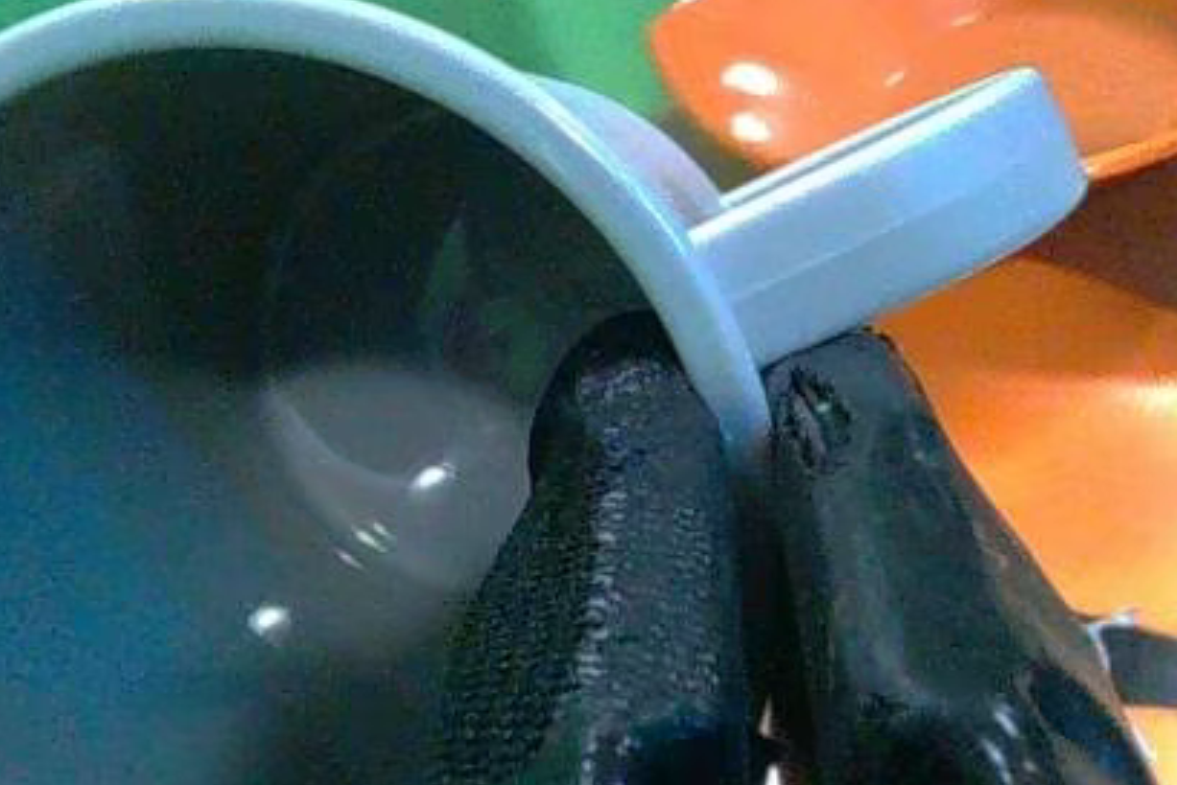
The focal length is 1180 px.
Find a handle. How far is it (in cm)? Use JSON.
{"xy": [905, 202], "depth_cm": 8.7}
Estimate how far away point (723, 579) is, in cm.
6.5
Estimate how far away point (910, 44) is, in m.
0.395
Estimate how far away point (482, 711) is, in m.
0.061
